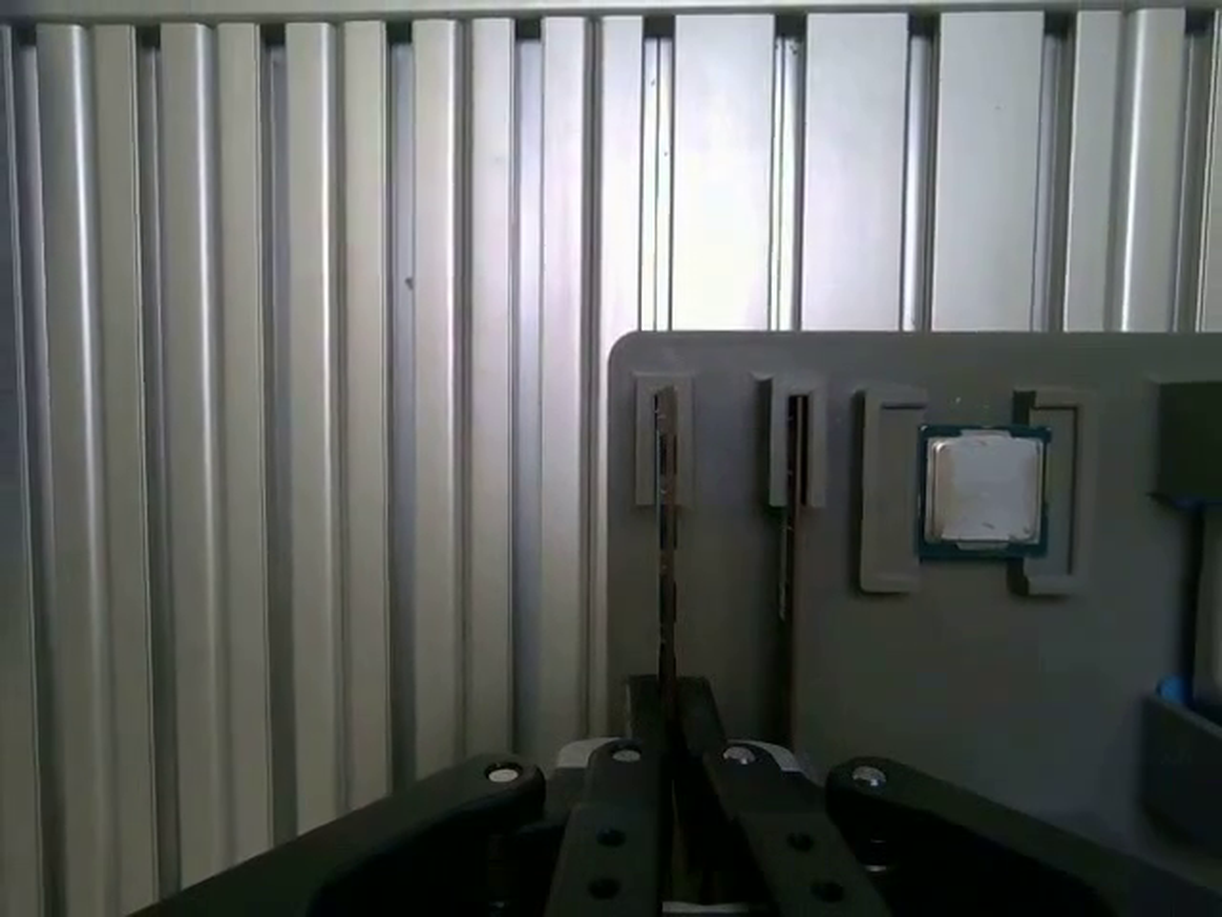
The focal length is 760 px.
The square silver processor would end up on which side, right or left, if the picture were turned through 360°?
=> right
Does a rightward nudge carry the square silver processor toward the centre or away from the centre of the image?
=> away from the centre
